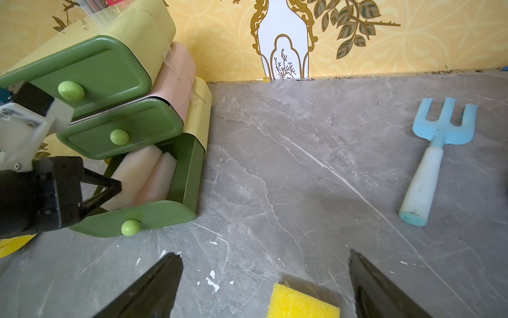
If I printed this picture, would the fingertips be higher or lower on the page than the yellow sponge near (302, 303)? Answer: Higher.
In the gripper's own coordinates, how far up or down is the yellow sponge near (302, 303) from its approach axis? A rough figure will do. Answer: 0.12 meters down.
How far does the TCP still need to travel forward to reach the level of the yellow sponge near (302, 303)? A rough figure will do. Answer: Approx. 0.04 meters.
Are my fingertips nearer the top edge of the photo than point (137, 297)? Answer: Yes.
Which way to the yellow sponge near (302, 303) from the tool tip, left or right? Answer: Right.
